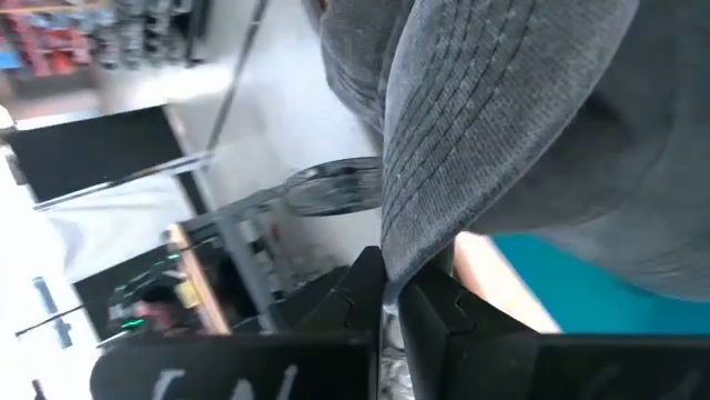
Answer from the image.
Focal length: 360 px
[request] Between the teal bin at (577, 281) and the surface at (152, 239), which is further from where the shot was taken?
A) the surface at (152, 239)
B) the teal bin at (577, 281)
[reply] A)
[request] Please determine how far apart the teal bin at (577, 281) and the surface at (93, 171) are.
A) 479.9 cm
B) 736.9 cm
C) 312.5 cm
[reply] A)
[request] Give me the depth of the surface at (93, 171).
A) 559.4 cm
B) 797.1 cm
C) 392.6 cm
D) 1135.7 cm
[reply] C)
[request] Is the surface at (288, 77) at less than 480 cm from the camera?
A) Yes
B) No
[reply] A)
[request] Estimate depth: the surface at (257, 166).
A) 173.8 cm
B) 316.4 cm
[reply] B)
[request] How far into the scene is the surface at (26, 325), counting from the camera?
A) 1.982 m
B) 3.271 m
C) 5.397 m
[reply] B)
